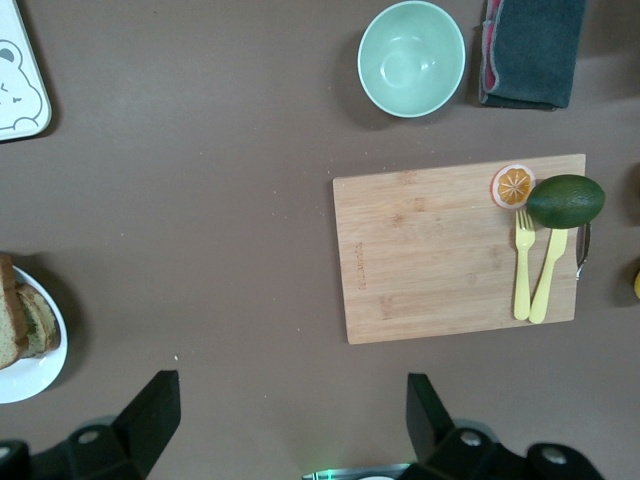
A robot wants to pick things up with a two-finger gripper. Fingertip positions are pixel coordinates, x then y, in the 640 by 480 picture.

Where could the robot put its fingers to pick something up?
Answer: [[561, 232], [562, 166]]

